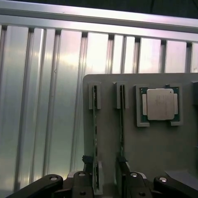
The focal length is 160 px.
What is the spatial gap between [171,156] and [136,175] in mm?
162

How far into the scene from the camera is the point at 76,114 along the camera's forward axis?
9.23 inches

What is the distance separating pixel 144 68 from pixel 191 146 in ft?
0.437

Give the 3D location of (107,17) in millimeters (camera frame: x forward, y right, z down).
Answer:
(242, 12, -122)

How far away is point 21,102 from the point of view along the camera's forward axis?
0.231m

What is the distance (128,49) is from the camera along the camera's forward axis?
0.799 ft

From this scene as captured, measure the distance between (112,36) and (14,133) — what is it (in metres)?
0.202

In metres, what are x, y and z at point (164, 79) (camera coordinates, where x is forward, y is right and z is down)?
(0.238, 0.096, -0.029)

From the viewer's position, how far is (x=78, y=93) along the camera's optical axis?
9.29 inches

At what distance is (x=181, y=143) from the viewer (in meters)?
0.235

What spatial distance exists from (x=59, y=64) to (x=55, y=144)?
0.117 metres

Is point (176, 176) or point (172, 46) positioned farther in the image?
point (172, 46)

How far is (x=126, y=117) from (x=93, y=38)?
0.413 feet

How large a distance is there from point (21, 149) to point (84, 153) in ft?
0.300

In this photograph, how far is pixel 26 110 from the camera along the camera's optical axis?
0.759 feet

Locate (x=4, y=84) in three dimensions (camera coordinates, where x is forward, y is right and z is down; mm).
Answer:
(231, -137, -21)

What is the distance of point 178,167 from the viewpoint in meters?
0.234

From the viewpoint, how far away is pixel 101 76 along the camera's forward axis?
234 millimetres

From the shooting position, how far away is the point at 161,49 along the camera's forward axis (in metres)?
0.248
